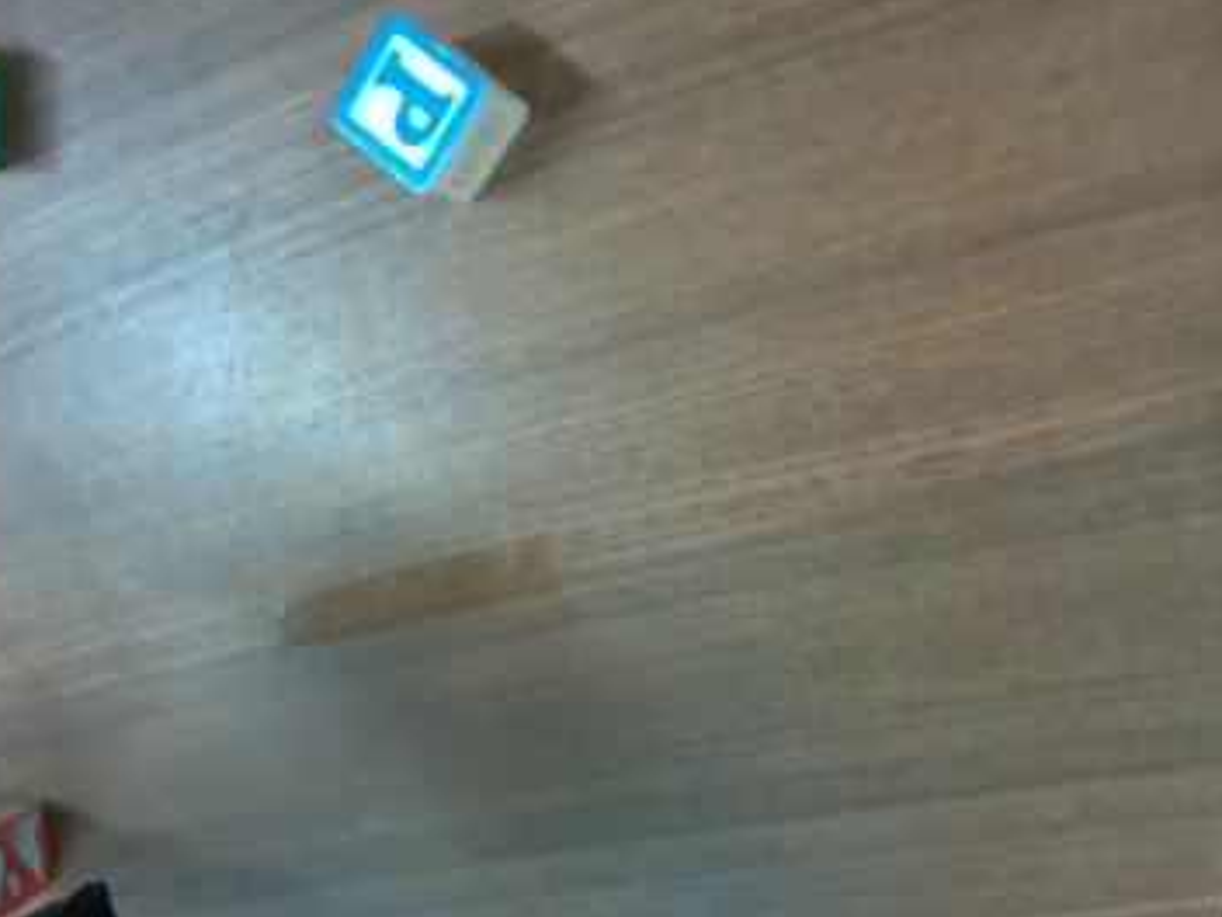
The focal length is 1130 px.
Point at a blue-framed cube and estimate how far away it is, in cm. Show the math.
Position in the image: (432, 116)
Endpoints: (358, 68), (497, 161)
Apparent span = √((497 − 358)² + (161 − 68)²) = 167 px
Physical span ≈ 3.8 cm
Depth = focal length × physical span / apparent span = 1130 × 3.8 / 167 = 25.7 cm
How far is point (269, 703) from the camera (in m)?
0.336
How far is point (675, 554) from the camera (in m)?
0.296
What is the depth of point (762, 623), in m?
0.295
